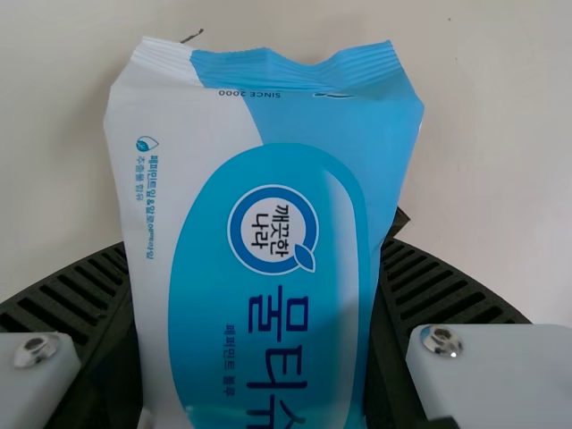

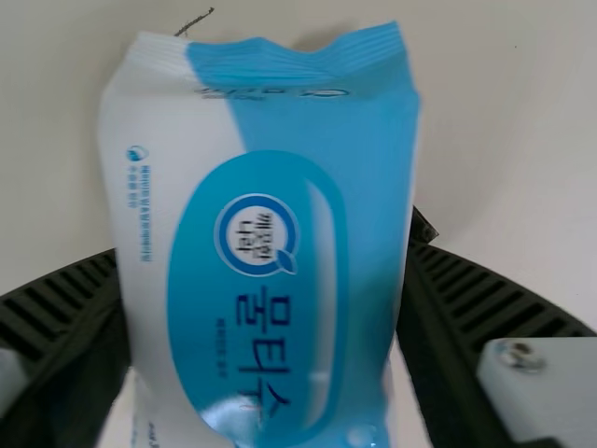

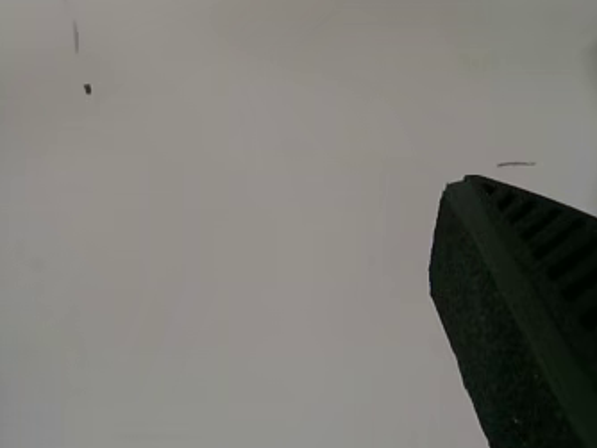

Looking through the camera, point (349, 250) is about 39.8 centimetres away.
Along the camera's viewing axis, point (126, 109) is 39.8 centimetres out.
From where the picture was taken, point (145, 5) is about 41.3 centimetres away.
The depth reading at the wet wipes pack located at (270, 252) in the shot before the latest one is 8.5 centimetres.
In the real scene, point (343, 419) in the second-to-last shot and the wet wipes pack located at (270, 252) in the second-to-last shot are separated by 5.0 centimetres, point to point.
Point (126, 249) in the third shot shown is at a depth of 38.2 centimetres.
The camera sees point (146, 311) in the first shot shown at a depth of 8.1 centimetres.
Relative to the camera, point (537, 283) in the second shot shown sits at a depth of 13.7 centimetres.
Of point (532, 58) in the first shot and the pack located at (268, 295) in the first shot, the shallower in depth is the pack located at (268, 295) in the first shot.
